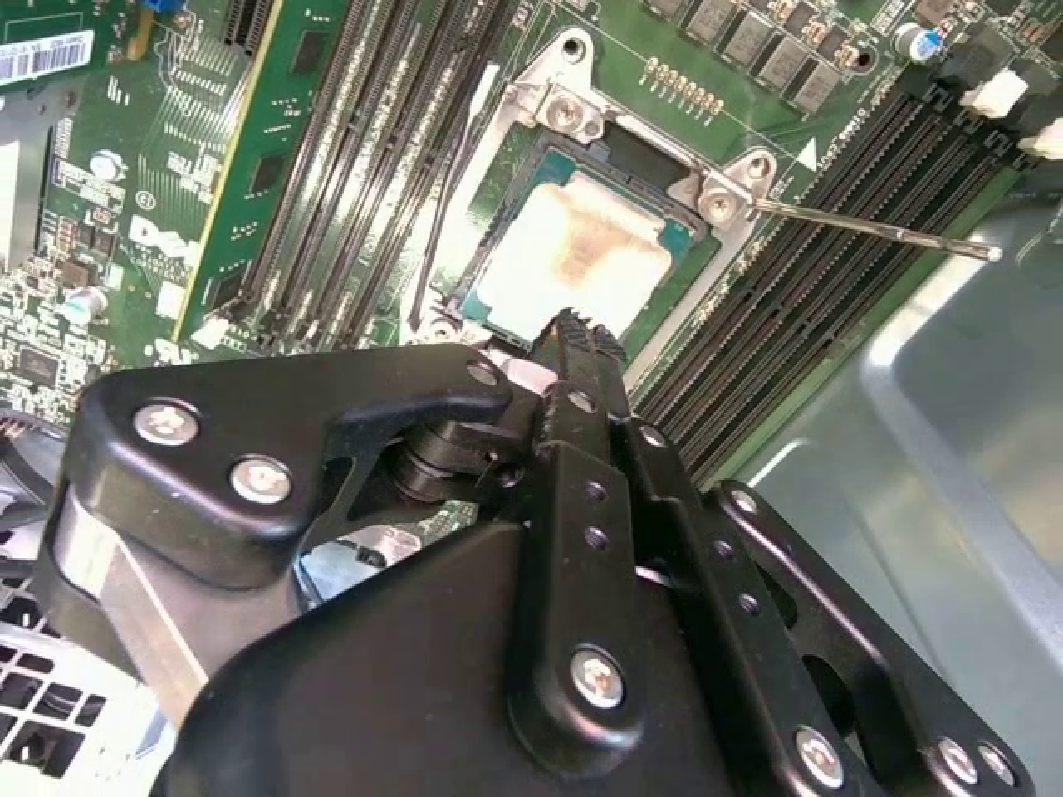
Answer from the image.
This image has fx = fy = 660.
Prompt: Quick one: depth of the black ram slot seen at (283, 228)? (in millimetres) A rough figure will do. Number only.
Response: 177

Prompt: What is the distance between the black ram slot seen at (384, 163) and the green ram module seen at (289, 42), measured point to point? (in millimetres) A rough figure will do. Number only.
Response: 41

